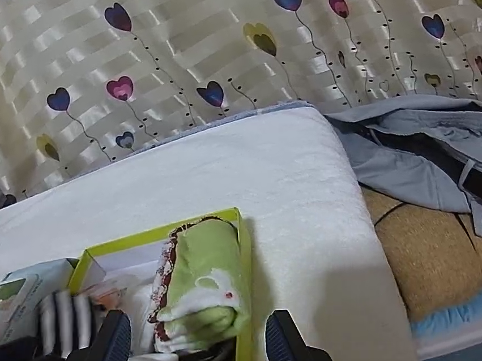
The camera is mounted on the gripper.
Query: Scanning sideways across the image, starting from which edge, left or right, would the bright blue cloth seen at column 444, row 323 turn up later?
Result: left
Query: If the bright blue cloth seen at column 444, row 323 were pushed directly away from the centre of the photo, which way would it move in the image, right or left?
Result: right
